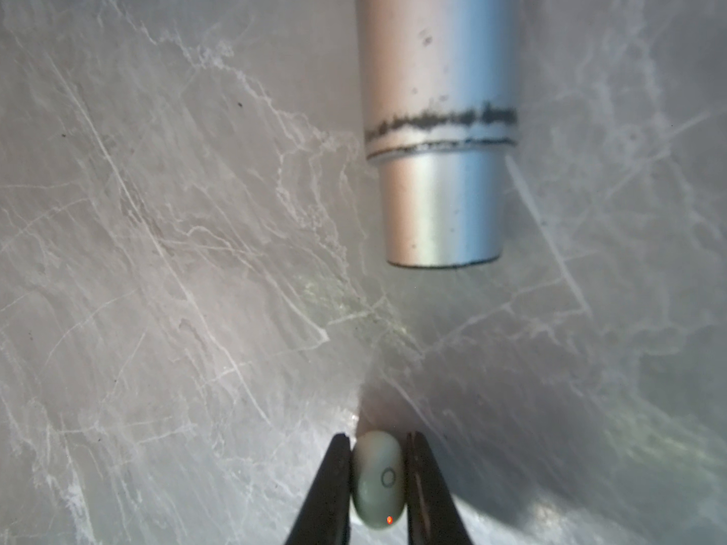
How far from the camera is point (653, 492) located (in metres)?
0.08

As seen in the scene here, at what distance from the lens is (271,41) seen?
0.322 ft

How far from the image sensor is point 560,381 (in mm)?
83

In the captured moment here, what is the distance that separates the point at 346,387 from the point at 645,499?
0.08m

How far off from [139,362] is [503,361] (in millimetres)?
132

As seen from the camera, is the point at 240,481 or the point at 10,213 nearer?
the point at 240,481

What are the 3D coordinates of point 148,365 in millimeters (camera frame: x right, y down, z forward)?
(-81, 33, 135)

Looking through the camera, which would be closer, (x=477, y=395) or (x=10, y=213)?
(x=477, y=395)

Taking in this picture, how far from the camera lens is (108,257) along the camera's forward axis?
5.32 inches

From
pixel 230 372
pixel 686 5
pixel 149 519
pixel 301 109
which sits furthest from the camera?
pixel 149 519

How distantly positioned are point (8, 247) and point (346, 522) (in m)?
0.18

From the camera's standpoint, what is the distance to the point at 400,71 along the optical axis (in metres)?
0.06

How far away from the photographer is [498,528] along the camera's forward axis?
9.4 centimetres

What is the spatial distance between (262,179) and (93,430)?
130 mm

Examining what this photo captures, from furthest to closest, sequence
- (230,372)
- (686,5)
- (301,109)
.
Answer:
(230,372) > (301,109) > (686,5)

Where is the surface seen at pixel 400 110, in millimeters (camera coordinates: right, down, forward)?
(7, -27, 59)

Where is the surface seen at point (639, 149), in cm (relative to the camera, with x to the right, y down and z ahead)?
(6.0, -2.5, 7.0)

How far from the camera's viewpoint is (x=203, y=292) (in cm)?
12.0

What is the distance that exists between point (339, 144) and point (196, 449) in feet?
0.38

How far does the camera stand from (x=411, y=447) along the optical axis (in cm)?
8.6

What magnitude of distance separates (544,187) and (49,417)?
217mm

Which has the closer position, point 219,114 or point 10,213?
point 219,114

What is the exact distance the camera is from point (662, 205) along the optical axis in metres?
0.07
